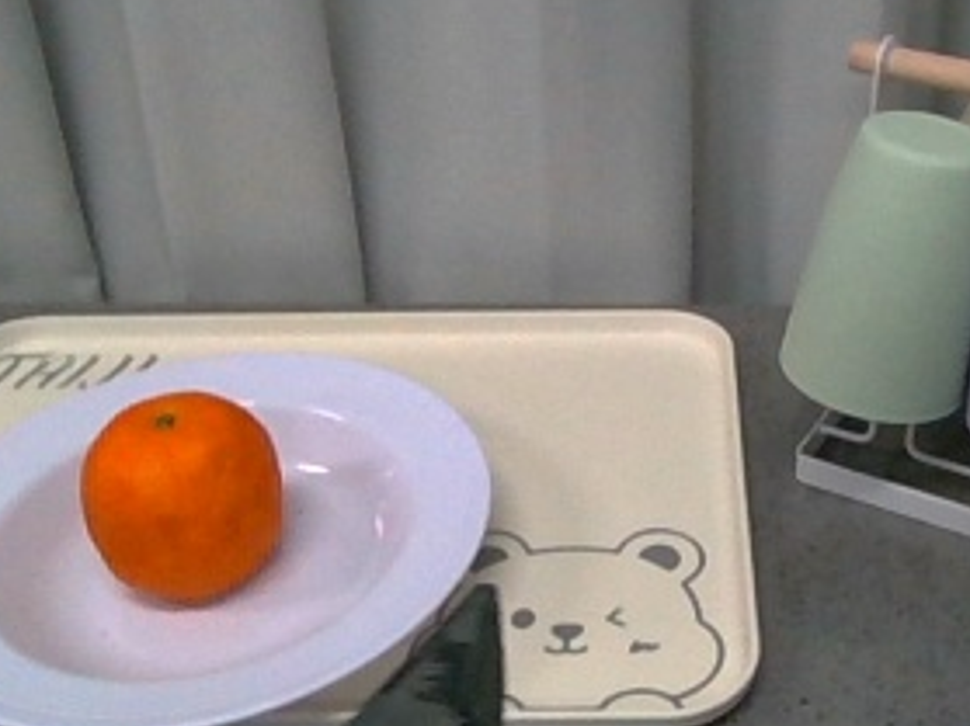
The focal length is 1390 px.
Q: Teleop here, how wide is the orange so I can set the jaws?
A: approx. 71 millimeters
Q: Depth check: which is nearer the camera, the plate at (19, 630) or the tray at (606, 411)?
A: the plate
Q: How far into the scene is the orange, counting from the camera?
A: approx. 501 millimeters
